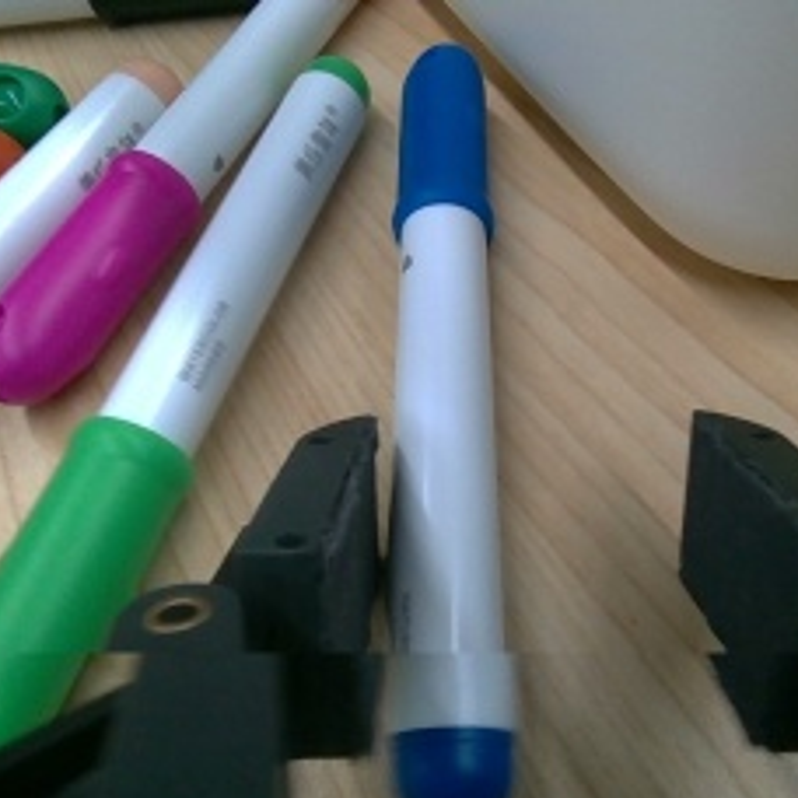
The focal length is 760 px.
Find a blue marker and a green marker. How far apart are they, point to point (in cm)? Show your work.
Blue marker: at (446, 404), depth ~ 9.3 cm
Green marker: at (183, 404), depth ~ 11.0 cm
Gap in the image plane ~ 3.8 cm
Depth gap = 11.0 - 9.3 = 1.7 cm
Distance = sqrt(gap in the image plane**2 + depth gap**2) = sqrt(3.8**2 + 1.7**2) = 4.2 cm
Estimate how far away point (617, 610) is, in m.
0.105
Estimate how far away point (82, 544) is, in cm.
9.7
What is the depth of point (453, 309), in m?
0.102
